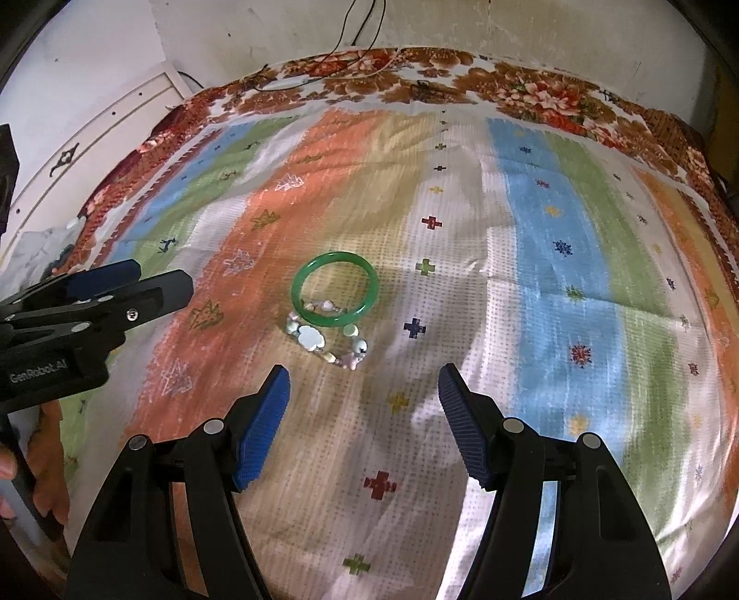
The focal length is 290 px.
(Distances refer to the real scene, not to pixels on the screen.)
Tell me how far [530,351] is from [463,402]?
139 mm

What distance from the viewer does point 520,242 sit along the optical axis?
24.1cm

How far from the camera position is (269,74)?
0.683m

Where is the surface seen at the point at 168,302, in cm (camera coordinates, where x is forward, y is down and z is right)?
(10.6, 0.0, -9.1)

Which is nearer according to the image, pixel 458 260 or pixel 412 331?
pixel 412 331

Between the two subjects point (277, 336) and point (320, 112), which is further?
point (320, 112)

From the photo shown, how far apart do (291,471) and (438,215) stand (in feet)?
0.853

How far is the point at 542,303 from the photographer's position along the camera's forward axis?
20.7cm

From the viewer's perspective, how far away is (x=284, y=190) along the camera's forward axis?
1.105 ft

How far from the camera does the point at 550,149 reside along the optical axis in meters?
0.359

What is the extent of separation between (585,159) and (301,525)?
61.6 centimetres

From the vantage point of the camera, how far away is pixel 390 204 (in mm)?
292

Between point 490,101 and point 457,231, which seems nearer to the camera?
point 457,231

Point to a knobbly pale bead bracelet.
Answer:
(318, 342)

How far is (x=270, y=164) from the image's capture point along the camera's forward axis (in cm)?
38.9

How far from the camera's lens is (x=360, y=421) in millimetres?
179

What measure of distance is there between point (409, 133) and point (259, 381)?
16.12 inches

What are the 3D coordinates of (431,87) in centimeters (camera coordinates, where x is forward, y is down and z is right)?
(51.2, -50.3, 14.6)
